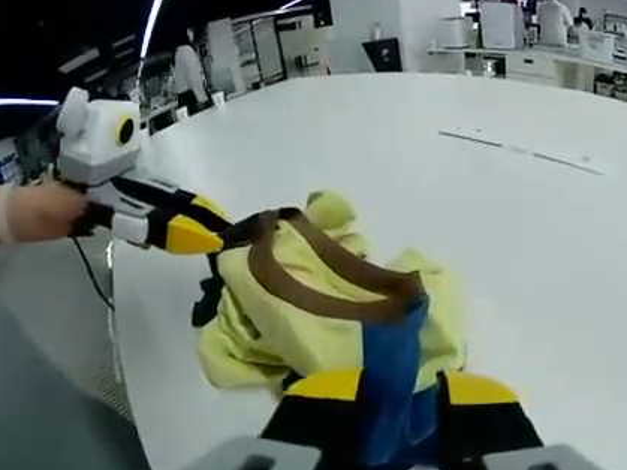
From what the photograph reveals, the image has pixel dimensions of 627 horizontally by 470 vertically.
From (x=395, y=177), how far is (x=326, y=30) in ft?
11.643

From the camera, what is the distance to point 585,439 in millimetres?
97

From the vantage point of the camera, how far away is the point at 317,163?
0.506m

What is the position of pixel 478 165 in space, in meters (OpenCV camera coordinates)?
(0.220, -0.095, 0.376)

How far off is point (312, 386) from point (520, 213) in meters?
0.284

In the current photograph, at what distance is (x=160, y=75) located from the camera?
5.118 meters

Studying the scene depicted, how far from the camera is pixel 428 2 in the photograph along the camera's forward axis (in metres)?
2.273

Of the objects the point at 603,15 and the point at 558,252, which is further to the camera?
the point at 603,15

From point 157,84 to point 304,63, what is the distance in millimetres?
3051

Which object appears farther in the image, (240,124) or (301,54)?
(301,54)

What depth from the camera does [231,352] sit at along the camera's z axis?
0.714 feet

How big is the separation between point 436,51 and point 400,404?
293.1 centimetres

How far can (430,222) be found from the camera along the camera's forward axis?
30.3 centimetres

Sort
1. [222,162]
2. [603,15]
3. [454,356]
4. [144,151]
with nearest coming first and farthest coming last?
[454,356] < [222,162] < [144,151] < [603,15]

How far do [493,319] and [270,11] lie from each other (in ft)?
22.656

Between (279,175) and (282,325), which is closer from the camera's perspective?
(282,325)

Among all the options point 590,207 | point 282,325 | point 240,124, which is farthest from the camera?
point 240,124

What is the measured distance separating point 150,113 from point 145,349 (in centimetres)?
556.5

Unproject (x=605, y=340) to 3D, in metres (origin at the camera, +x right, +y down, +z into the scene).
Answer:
(0.190, 0.078, 0.136)

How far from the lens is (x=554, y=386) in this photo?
133 mm

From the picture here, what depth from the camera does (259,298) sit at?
19.1cm

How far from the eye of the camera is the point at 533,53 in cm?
154.3

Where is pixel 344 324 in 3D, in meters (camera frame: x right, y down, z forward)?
(0.015, 0.047, 0.162)
